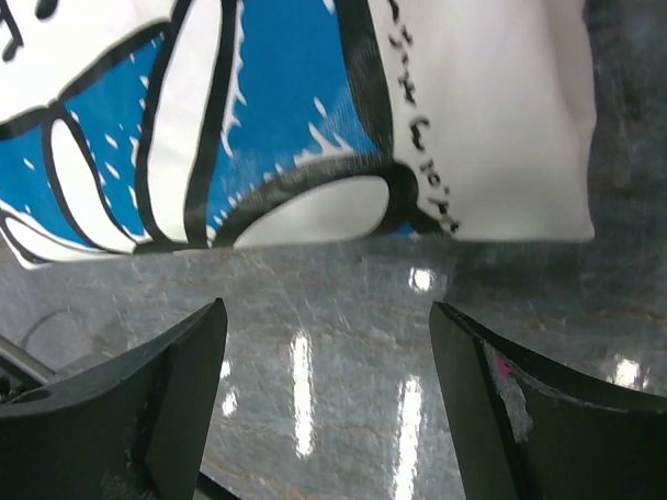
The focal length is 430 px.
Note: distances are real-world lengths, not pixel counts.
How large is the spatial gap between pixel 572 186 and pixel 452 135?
29mm

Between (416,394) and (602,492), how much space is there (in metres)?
0.119

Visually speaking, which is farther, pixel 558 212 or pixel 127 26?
pixel 127 26

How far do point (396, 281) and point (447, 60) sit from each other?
0.089 meters

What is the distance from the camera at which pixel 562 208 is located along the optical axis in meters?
0.098

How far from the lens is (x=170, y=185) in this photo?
0.140 meters

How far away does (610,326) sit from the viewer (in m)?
0.128

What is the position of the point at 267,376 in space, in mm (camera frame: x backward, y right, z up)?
(-226, -35, -67)

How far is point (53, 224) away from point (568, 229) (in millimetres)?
193

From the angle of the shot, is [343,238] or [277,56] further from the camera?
[343,238]

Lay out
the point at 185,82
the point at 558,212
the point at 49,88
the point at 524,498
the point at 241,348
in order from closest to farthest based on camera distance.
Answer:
the point at 524,498, the point at 558,212, the point at 185,82, the point at 49,88, the point at 241,348

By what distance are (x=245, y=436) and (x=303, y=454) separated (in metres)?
0.045

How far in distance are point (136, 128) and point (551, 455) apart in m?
0.147

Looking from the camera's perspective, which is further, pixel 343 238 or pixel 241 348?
pixel 241 348

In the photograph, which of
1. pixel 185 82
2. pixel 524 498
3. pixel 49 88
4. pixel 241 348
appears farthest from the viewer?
pixel 241 348

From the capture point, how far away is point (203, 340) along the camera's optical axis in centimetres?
12.1

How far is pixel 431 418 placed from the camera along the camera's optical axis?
0.175m

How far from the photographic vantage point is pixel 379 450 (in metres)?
0.198

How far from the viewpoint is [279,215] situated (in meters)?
0.126

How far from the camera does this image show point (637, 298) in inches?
4.78

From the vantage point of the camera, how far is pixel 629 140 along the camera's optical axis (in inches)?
4.38

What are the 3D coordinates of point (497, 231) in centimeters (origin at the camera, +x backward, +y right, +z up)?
(-10.9, 4.2, 0.5)

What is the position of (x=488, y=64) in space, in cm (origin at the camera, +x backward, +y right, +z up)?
(-9.0, 3.3, 3.9)
